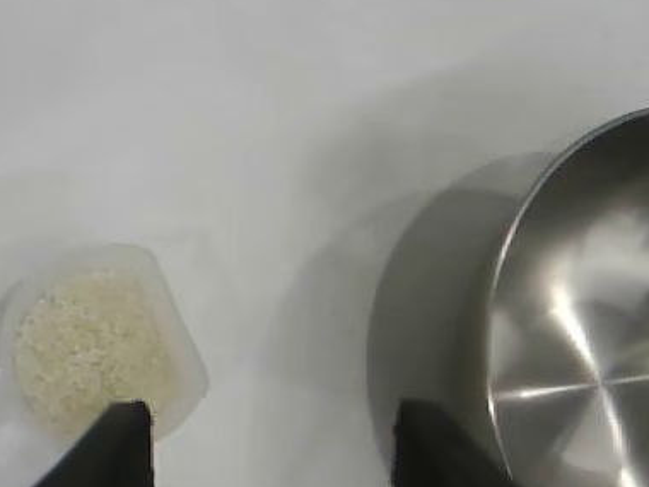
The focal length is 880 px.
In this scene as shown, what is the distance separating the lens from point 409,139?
433mm

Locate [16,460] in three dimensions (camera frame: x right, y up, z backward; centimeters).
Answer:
(-12.3, -8.7, -34.7)

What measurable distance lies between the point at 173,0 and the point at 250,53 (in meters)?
0.043

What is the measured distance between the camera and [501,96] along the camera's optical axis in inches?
17.91

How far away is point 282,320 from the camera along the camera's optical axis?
393 mm

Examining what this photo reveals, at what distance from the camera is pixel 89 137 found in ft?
1.253

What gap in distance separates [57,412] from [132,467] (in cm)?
22.9

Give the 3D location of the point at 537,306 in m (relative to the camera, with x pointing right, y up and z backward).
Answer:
(0.100, -0.030, -0.420)

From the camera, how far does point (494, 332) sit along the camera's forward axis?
0.416 metres

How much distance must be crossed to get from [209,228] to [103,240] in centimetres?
4.7

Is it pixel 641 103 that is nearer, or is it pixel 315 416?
pixel 315 416

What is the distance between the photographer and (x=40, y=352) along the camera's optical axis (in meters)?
0.320

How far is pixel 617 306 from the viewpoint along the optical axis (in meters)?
0.422

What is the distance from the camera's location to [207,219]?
392 millimetres

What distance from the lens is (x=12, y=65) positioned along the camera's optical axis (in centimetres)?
37.8

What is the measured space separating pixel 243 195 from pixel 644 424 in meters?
0.216

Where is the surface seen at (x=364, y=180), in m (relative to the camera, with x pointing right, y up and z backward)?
(0.019, 0.030, -0.421)

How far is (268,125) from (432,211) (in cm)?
8.9

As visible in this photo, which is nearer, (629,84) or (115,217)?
(115,217)

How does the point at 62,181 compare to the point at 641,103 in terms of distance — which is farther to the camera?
the point at 641,103

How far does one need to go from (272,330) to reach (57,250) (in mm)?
99
